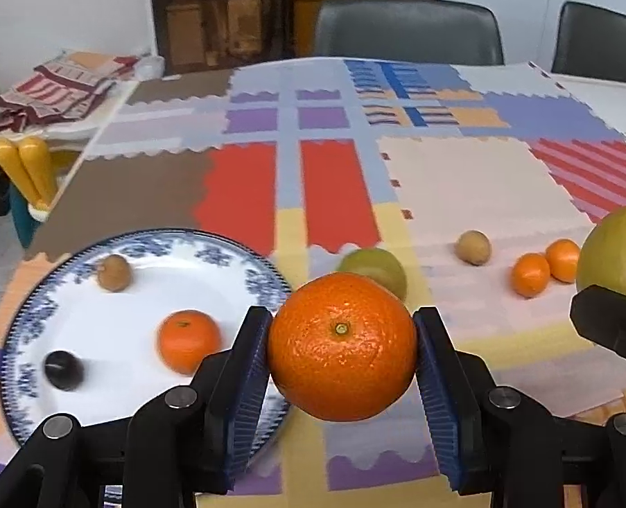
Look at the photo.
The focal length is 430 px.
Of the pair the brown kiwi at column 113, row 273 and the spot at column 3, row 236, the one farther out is the spot at column 3, row 236.
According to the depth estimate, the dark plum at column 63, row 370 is 23 centimeters from the camera.
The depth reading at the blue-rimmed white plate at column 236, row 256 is 32 centimeters.
